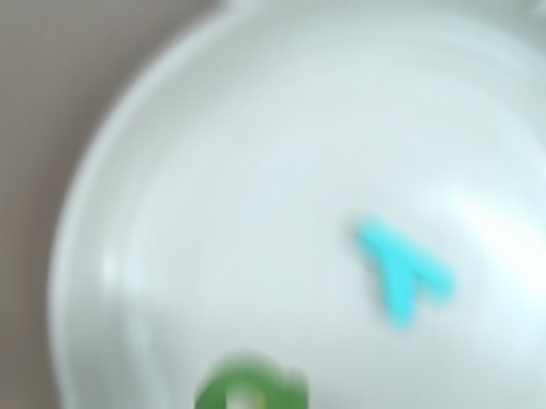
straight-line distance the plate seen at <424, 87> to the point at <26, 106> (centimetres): 12
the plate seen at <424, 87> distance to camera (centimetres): 20
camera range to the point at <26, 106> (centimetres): 21
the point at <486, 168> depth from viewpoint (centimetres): 21
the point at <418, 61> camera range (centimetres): 20
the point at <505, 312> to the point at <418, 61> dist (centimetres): 9
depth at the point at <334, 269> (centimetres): 21
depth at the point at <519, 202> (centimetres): 21
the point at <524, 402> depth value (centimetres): 22
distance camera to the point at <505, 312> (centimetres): 21
